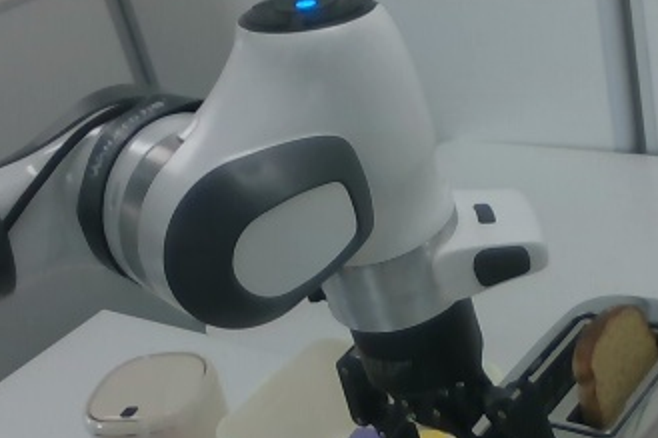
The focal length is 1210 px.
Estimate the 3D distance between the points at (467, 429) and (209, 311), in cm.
21.3
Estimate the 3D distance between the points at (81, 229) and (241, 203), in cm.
12.3
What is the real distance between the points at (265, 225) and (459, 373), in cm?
18.8
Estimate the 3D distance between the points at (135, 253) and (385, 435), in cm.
26.6
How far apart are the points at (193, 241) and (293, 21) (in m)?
0.119
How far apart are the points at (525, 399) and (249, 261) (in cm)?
21.5
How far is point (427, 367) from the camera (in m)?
0.704
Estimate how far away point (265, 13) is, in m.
0.602
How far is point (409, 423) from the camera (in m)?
0.826
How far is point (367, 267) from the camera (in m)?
0.652
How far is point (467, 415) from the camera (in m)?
0.740
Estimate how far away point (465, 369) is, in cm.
71.8
